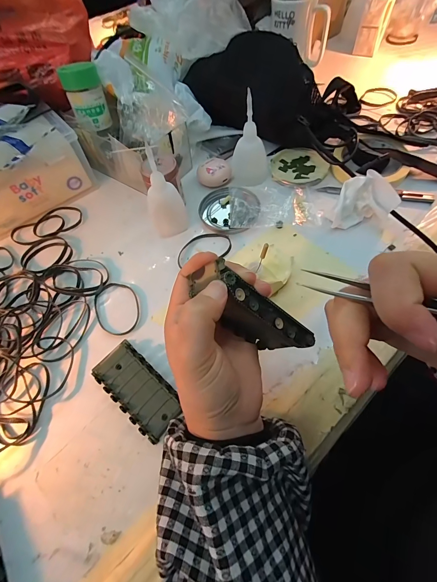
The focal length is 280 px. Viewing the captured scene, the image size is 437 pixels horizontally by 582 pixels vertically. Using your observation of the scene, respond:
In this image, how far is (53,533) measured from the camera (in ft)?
0.710

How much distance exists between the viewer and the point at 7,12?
14.37 inches

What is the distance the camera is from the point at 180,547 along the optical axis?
6.23 inches

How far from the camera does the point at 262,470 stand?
16.2 cm

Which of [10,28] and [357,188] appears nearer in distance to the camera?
[357,188]

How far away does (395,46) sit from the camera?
59.5 cm

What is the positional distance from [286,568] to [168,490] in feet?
0.259

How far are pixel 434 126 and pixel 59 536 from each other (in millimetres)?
660

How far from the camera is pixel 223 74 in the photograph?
41.0 centimetres

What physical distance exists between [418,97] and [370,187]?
256mm

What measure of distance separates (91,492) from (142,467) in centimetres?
4.3

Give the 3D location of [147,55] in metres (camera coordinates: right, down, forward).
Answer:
(-0.108, -0.358, 0.428)

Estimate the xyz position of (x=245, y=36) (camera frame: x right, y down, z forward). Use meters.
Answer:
(0.041, -0.386, 0.426)

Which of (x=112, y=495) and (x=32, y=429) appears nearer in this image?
(x=112, y=495)

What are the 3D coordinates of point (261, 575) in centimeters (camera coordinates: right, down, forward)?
(2.3, 15.1, 14.9)

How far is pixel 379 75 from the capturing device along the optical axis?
2.009 feet

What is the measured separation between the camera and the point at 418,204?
354mm

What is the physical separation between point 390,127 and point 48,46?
0.504 meters

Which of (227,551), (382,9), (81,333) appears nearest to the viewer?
(227,551)

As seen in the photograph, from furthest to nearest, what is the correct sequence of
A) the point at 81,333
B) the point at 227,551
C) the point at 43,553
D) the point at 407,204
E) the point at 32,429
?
the point at 407,204 > the point at 81,333 > the point at 32,429 > the point at 43,553 > the point at 227,551

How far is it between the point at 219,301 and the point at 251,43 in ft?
1.486

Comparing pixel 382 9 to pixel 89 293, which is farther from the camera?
pixel 382 9

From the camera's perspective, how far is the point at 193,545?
0.528ft
